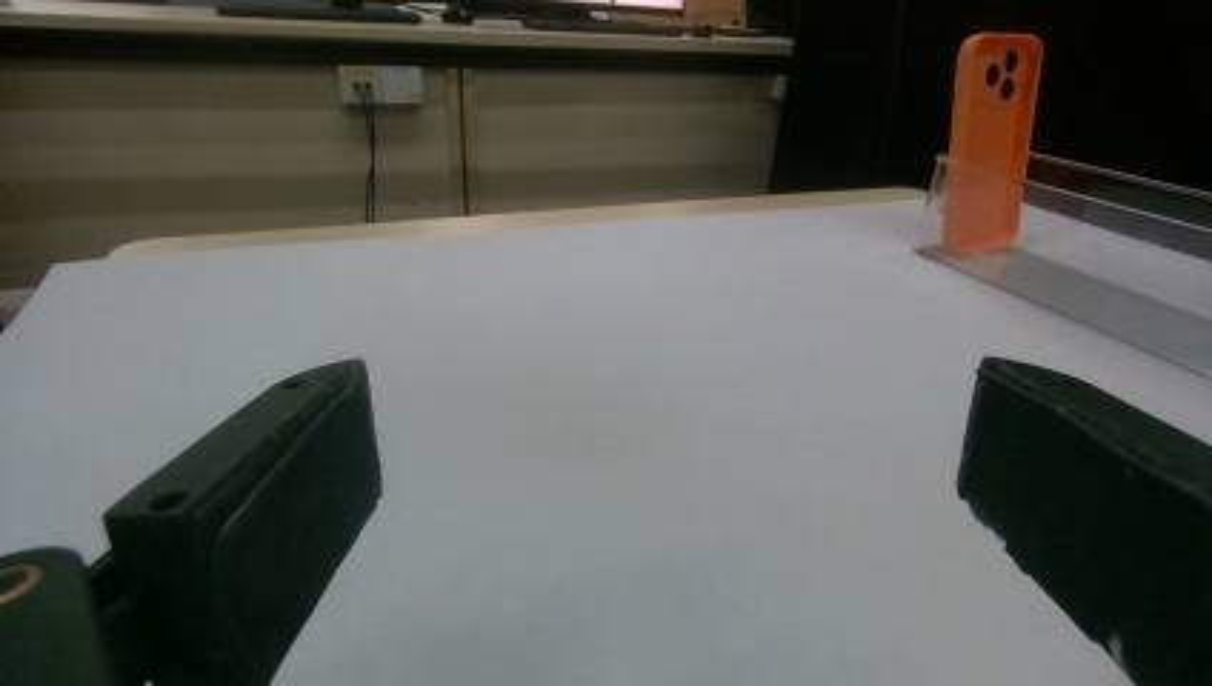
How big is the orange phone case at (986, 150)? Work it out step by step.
True size ≈ 14.9 cm
Edge pixels: (973, 248), (1003, 36)
Size in pixels = √((1003 − 973)² + (248 − 36)²) = 214 px
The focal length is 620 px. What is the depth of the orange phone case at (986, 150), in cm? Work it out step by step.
Depth = focal length × true size ÷ size in pixels = 620 × 14.9 ÷ 214 = 43.2 cm
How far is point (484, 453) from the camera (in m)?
0.24
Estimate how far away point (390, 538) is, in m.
0.20
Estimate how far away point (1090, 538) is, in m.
0.07
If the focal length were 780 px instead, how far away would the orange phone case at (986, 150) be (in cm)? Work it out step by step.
Depth = focal length × true size ÷ size in pixels = 780 × 14.9 ÷ 214 = 54.3 cm
